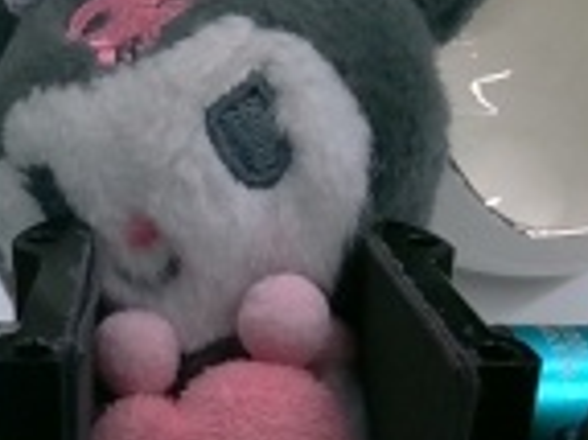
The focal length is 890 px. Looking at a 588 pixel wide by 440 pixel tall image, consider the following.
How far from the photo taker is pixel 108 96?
8.3 centimetres

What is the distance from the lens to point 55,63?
3.36 inches

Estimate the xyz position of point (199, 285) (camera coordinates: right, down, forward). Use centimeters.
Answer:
(-0.9, 0.6, 8.6)

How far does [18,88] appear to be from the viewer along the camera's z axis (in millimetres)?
86

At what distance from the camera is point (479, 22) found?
0.367m

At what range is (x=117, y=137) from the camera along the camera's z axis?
0.082 m

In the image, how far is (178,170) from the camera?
0.272ft

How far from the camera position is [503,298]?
0.335 m

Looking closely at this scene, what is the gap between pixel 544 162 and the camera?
34.5 cm

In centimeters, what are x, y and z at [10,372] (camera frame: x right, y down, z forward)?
(-2.2, 1.2, 6.8)

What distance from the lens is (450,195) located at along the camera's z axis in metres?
0.284
